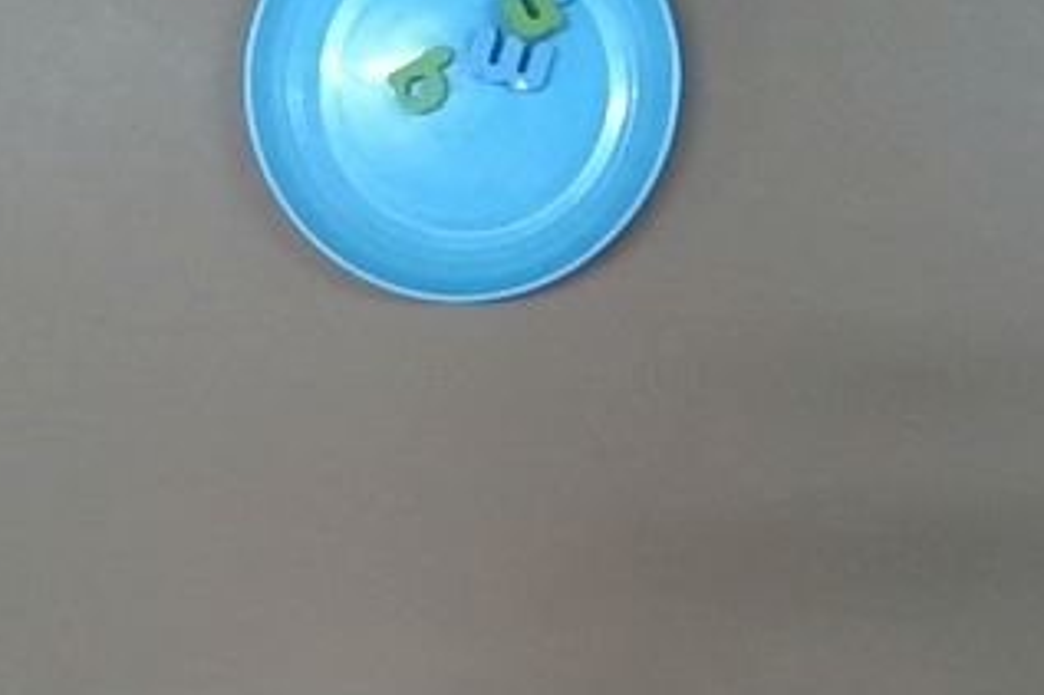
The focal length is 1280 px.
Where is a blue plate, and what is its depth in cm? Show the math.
Location: (423, 199)
Edges: (245, 80), (683, 80)
Apparent size = 683 - 245 = 438 px
Actual size ≈ 20.0 cm
Depth = focal length × actual size / apparent size = 1280 × 20.0 / 438 = 58.4 cm
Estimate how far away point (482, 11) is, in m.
0.597
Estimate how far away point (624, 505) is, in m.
0.635
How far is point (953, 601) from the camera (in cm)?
63.1
